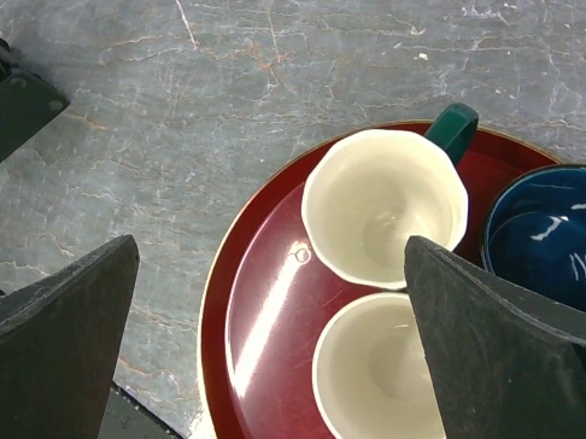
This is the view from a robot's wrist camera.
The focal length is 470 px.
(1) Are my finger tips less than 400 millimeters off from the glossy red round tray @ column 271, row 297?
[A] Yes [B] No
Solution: A
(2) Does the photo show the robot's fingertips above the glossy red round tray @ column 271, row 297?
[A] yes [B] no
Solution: A
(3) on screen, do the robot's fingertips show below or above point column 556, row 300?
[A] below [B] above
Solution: B
